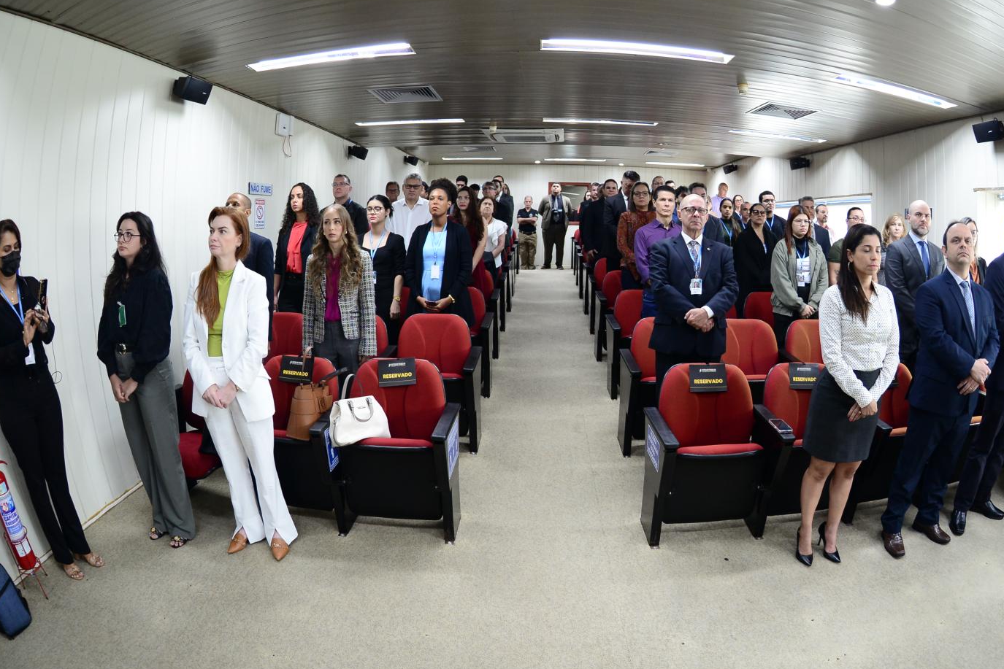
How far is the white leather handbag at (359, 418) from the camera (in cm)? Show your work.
Edge pixels: (329, 430), (387, 418)
Physical span ≈ 30.4 cm
Span in pixels = sqrt((387 - 329)^2 + (430 - 418)^2) = 59 px
Focal length ≈ 560 px
Depth = focal length * physical span / span in pixels = 560 * 30.4 / 59 = 288.5 cm
